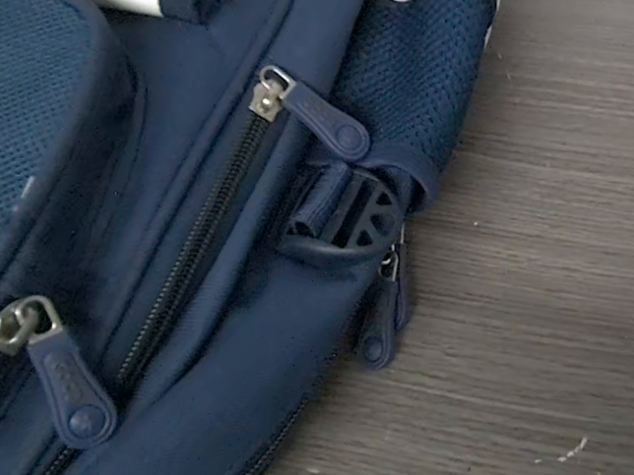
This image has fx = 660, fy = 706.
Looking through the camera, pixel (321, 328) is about 21.1 cm away.
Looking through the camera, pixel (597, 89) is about 27.7 cm away.
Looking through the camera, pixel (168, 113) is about 22.4 cm away.
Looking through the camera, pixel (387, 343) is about 23.8 cm away.
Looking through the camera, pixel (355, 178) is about 22.4 cm away.
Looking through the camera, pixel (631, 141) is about 25.9 cm away.
